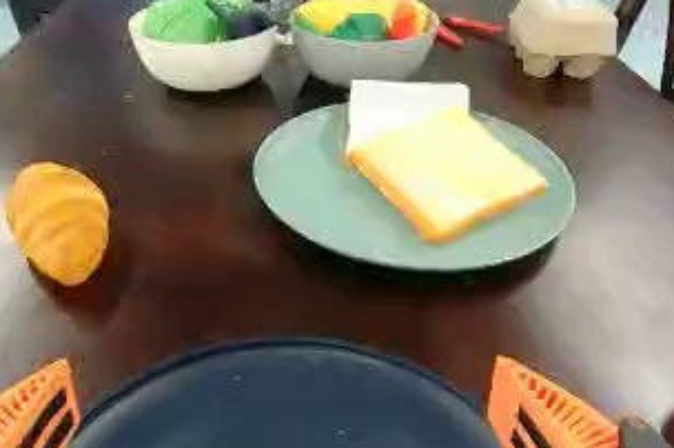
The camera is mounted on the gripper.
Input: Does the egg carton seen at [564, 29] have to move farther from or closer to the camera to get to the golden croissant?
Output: closer
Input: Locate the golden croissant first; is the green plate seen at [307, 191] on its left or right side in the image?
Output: right
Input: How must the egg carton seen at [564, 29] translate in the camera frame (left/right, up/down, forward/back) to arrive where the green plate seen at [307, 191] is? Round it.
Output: 29 centimetres left / 20 centimetres down / 15 centimetres back
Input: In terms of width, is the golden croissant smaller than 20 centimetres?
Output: yes
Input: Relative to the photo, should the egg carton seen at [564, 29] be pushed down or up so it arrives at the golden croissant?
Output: down
